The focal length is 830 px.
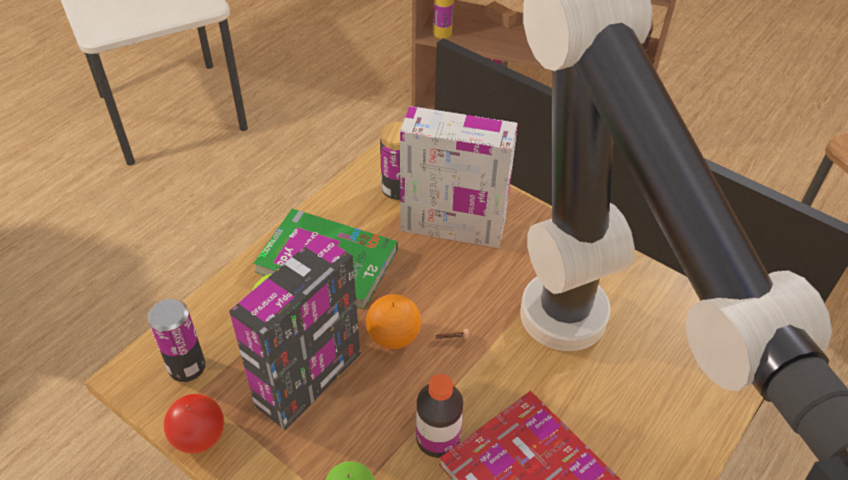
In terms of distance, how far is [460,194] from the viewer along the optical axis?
1.28m

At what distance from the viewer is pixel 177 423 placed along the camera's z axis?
1.06 m

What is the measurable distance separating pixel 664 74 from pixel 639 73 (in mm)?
2249

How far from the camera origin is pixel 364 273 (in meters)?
1.28

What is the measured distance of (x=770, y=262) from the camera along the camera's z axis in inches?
53.71

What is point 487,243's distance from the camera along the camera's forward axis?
1350mm

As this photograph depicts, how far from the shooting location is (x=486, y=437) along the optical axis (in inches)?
43.47

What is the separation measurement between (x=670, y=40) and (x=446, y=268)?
220.0 centimetres

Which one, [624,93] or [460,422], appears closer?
[624,93]

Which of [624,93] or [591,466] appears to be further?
[591,466]

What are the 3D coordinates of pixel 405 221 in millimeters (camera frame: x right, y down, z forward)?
(-30, -30, 1355)

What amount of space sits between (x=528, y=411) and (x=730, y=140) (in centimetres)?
195.9

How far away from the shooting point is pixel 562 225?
109.0 cm

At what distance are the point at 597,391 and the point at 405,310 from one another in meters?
0.30

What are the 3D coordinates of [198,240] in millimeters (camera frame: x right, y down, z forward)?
(-668, 1, 2452)

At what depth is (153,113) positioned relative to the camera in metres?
2.83

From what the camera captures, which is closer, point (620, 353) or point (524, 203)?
point (620, 353)
